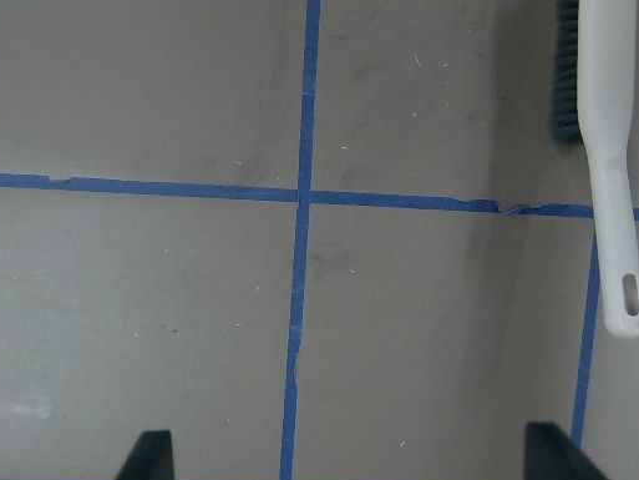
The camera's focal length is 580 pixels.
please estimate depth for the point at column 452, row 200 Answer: 45.1 cm
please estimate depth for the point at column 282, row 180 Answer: 43.6 cm
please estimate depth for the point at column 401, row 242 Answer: 45.1 cm
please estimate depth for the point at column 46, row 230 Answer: 42.4 cm
